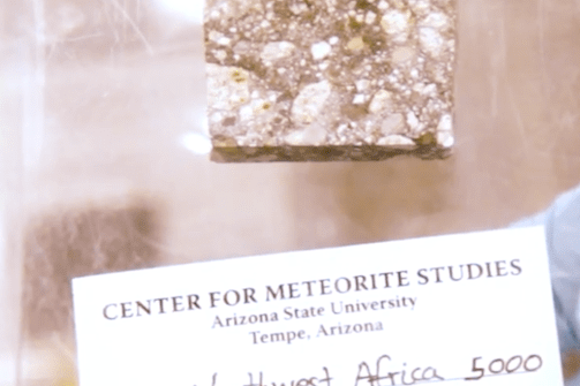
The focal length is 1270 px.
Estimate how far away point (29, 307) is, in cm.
16.9
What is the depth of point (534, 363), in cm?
16.1
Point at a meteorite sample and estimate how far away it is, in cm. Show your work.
Position in the image: (330, 58)
Edges: (205, 62), (454, 51)
Apparent size = √((454 − 205)² + (62 − 51)²) = 249 px
Physical size ≈ 3.2 cm
Depth = focal length × physical size ÷ apparent size = 1270 × 3.2 ÷ 249 = 16.3 cm
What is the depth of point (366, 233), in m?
0.17
